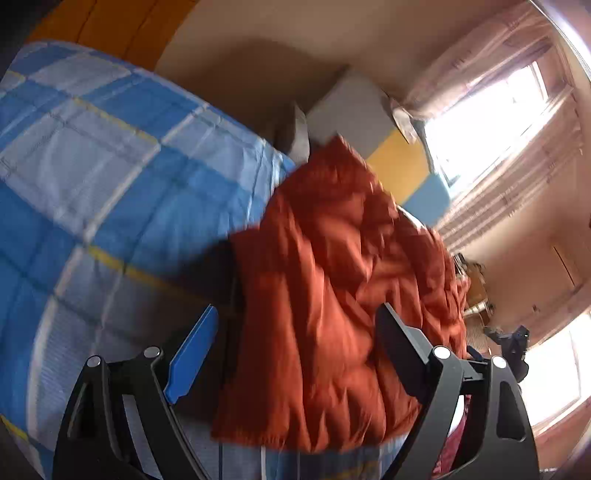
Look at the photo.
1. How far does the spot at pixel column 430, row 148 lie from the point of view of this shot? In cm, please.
Depth: 104.8 cm.
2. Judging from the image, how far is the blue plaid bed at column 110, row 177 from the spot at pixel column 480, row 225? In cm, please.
Just about 213.0 cm.
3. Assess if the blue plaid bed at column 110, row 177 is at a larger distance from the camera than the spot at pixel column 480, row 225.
No.
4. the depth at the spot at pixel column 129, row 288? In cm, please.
The spot at pixel column 129, row 288 sits about 12.4 cm away.
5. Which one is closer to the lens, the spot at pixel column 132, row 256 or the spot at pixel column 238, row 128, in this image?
The spot at pixel column 132, row 256 is nearer the lens.
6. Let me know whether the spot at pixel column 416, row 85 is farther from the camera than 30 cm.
Yes.
